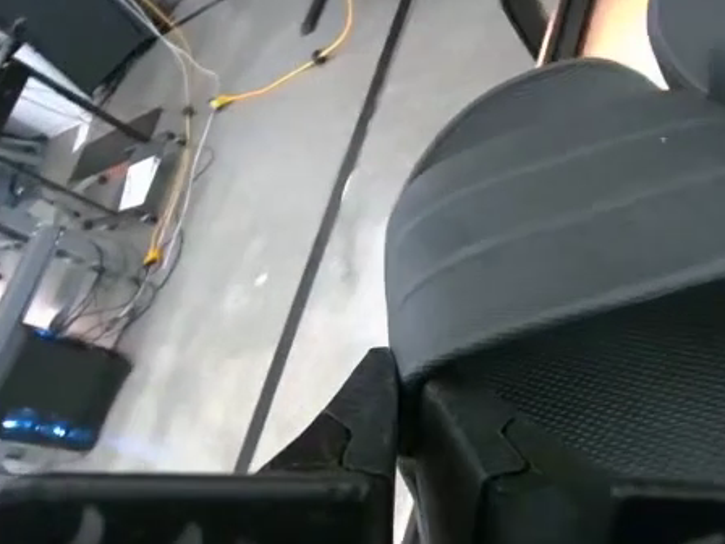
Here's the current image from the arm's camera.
Operator: Is the surface at [282, 94] nearer the camera than the surface at [373, 93], or is it the reverse?
Robot: the surface at [373, 93]
Operator: Estimate depth: the surface at [86, 222].
Robot: approx. 3.35 m
Operator: distance from camera to the surface at [243, 167]?
Robot: approx. 2.60 m
Operator: Report the depth value at the surface at [596, 274].
Robot: approx. 0.10 m
Operator: Need to know how much deeper the surface at [36, 357] is than the surface at [499, 31].
Robot: approx. 0.50 m
